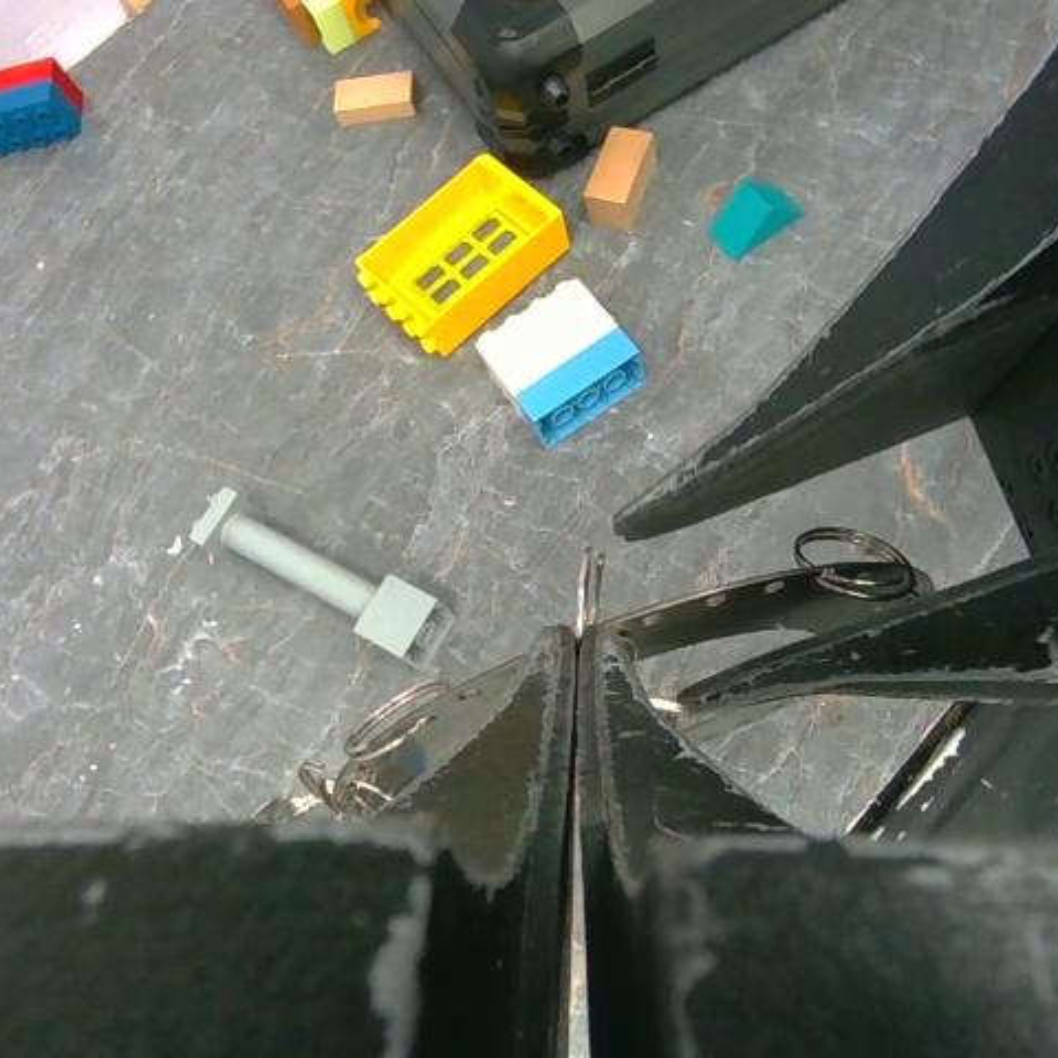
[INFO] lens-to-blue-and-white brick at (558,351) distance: 19 inches
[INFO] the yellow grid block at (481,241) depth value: 21 inches
